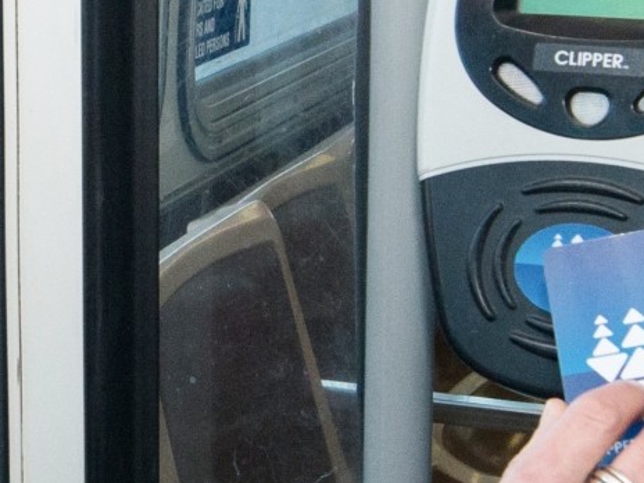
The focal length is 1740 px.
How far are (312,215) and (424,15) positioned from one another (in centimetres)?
72

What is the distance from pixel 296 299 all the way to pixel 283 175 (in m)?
0.12

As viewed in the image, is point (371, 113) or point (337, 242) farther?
point (337, 242)

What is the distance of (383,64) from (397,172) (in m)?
0.06

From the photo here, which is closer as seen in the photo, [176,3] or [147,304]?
[147,304]

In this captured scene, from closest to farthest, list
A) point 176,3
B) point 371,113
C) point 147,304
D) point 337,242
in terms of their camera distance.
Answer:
point 371,113, point 147,304, point 176,3, point 337,242

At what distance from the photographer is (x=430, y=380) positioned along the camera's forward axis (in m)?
0.97

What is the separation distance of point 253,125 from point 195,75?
0.28ft

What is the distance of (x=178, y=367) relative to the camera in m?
1.25

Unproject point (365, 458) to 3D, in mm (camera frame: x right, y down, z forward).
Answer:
(24, 122, 979)

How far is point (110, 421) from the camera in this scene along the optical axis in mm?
1126

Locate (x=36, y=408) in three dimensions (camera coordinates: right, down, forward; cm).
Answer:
(-17, 10, 110)

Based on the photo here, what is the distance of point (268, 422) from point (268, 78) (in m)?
0.36

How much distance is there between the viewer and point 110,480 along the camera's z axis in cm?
114

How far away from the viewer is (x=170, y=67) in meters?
1.35

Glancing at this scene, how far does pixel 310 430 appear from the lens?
1.58 metres

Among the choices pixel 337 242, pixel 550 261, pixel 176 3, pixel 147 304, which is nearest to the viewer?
pixel 550 261

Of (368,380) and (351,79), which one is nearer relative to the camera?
(368,380)

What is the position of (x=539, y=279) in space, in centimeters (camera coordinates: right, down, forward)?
(10, 2, 84)

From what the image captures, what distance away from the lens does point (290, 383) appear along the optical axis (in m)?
1.52

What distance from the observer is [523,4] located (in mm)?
854

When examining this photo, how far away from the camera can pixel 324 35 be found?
1.74m

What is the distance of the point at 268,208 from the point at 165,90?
0.24 meters
